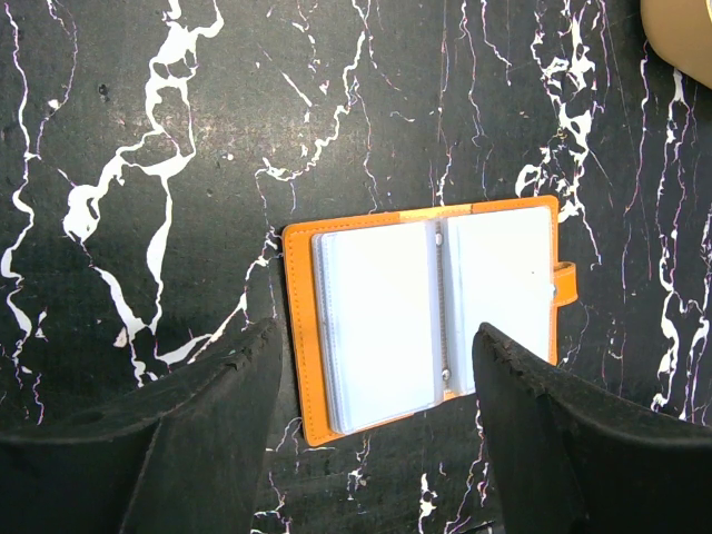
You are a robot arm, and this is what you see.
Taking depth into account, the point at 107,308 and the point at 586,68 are 11 inches apart.
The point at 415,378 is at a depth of 9 inches.
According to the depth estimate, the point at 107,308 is 7 inches from the camera.
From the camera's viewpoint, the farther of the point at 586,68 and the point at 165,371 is the point at 586,68.
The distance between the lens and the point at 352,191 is 9 inches.
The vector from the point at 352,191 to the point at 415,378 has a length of 4 inches.
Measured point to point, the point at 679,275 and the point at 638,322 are 2 inches apart.
